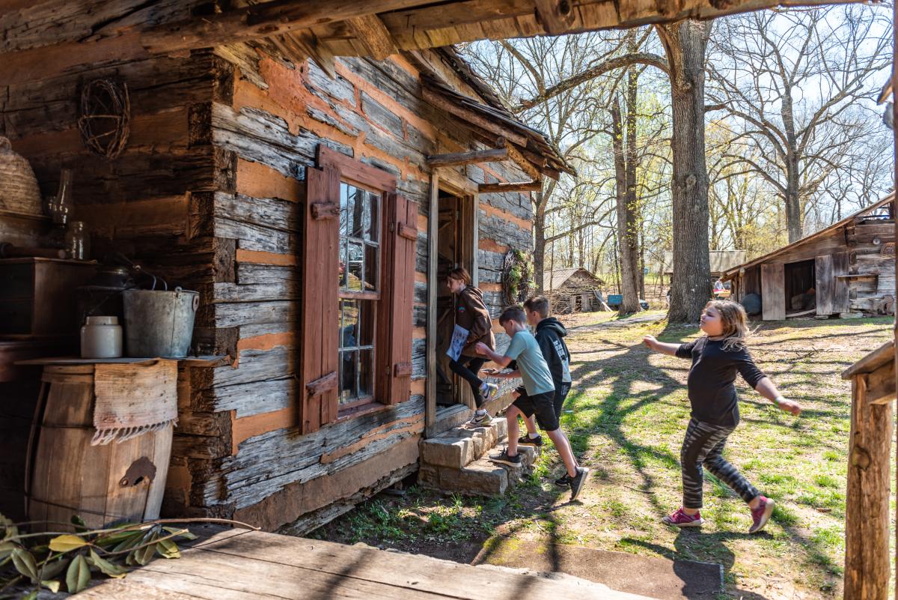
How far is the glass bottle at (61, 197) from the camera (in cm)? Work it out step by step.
Edges: (62, 169), (60, 225)
True span ~ 33.9 cm
Apparent span = sqrt((62 - 60)**2 + (225 - 169)**2) = 56 px
Focal length ~ 550 px
Depth = focal length * true span / apparent span = 550 * 33.9 / 56 = 332.9 cm
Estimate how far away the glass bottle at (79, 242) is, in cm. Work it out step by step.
Edges: (78, 220), (79, 260)
True span ~ 23.1 cm
Apparent span = sqrt((79 - 78)**2 + (260 - 220)**2) = 40 px
Depth = focal length * true span / apparent span = 550 * 23.1 / 40 = 317.6 cm
